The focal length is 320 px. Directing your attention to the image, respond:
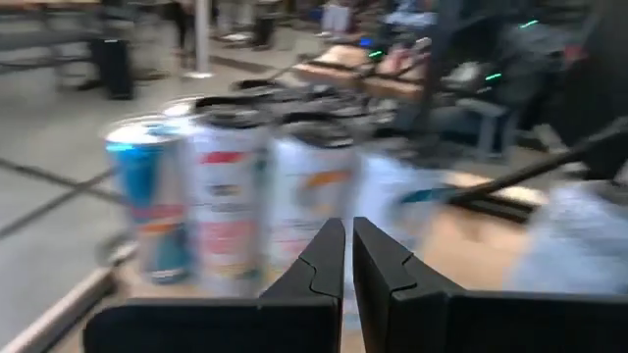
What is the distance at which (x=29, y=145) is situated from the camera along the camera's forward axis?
7.345 feet

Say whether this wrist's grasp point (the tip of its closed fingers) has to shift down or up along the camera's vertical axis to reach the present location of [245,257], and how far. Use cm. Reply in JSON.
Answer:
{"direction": "down", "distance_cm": 3.7}

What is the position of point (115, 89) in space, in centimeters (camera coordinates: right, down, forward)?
(-203.0, -90.6, 318.9)

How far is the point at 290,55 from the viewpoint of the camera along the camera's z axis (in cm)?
542.7

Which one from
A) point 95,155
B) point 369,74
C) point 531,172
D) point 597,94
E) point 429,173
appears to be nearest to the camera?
point 429,173

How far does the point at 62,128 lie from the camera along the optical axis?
8.230ft

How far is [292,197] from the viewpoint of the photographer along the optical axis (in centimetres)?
18.7

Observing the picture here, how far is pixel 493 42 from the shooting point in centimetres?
30.5

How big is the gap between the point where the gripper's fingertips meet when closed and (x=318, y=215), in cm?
8.3

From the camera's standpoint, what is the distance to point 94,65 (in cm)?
307.0

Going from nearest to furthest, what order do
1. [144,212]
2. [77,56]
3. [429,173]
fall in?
[429,173], [144,212], [77,56]

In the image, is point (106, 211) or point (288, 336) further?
point (106, 211)

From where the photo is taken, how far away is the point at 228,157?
183mm

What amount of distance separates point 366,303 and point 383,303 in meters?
0.01

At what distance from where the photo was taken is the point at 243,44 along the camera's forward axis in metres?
5.57

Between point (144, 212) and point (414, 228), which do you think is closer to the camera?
point (414, 228)

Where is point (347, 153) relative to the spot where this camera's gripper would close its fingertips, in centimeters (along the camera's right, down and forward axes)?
(0.8, -3.4, 7.0)

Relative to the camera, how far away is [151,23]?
512.6cm

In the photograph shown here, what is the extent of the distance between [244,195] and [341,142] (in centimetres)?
7.0

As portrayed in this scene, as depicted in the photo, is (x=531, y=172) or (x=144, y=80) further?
(x=144, y=80)

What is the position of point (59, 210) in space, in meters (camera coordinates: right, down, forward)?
(-1.418, 0.172, 1.738)

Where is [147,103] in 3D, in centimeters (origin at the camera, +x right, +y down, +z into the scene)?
(-168.3, -75.9, 316.1)

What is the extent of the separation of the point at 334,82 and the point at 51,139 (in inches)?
86.73

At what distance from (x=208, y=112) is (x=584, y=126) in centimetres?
377.7

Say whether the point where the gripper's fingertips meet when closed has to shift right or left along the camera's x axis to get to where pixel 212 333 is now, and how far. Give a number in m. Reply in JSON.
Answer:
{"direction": "left", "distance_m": 0.022}

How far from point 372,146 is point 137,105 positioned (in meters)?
3.50

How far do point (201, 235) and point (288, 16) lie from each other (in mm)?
6354
